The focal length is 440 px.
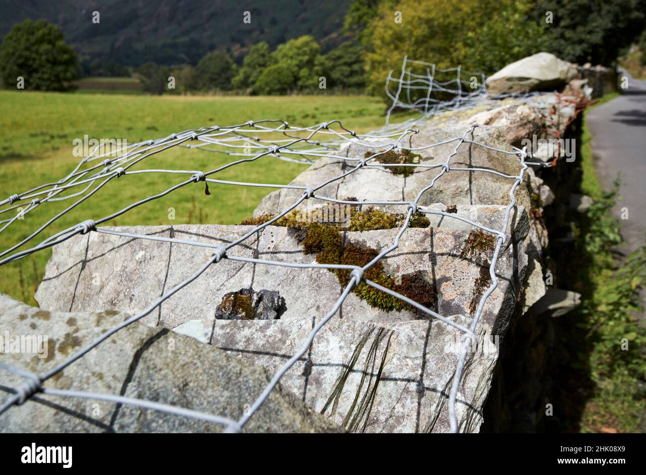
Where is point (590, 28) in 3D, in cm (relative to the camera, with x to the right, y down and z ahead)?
(1159, -905, 1913)

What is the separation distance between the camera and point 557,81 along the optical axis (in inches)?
304

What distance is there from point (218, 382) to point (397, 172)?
217 centimetres

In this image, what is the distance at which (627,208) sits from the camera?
9.36 meters

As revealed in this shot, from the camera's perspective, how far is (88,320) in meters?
1.47

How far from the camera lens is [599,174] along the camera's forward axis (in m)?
11.9

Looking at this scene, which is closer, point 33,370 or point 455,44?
point 33,370

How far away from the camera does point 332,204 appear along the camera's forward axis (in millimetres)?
2920

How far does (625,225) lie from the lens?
850 cm

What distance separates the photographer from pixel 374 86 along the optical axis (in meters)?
24.7

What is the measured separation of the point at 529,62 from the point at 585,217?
2969 mm

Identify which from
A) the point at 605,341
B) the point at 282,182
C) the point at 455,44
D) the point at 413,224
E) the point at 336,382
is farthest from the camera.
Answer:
the point at 455,44

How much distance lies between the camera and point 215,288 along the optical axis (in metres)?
2.32

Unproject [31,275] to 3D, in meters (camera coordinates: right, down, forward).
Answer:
(-3.84, 0.50, 5.84)

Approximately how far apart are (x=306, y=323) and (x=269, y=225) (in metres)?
0.82

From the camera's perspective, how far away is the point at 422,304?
2080 mm

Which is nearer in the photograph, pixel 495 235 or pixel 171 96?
pixel 495 235

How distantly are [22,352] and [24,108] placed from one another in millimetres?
32386

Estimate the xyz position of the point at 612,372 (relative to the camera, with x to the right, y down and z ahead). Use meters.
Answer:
(3.36, 1.56, 5.14)

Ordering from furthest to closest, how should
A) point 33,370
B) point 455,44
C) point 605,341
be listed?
point 455,44, point 605,341, point 33,370

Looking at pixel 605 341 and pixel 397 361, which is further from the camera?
pixel 605 341

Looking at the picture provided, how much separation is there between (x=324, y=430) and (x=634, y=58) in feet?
301

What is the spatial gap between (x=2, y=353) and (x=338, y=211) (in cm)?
191
